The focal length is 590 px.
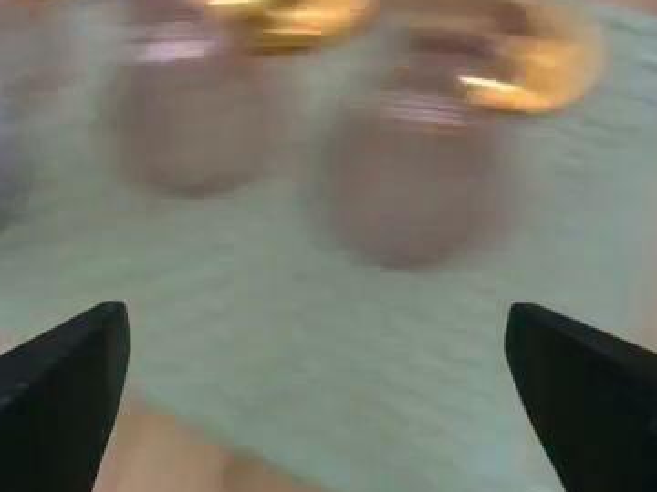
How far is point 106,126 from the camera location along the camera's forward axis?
221 mm

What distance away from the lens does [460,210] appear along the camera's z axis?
0.212m

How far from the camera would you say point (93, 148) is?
8.55 inches

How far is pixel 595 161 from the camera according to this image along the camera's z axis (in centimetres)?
22.1

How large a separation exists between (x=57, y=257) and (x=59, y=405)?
0.139 meters

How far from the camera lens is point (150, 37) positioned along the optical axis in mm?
236

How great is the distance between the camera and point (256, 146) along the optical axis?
0.719ft

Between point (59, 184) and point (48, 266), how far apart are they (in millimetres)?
33

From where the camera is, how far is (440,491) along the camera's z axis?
0.181 metres

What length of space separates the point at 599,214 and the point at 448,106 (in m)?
0.065

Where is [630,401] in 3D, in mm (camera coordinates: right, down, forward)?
(39, 20, 81)

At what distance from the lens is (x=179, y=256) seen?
7.96 inches

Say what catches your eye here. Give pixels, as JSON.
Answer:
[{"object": "block", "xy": [281, 345]}]

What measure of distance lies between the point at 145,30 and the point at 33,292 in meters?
0.117

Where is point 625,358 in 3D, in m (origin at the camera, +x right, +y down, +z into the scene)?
(0.041, 0.015, 0.087)
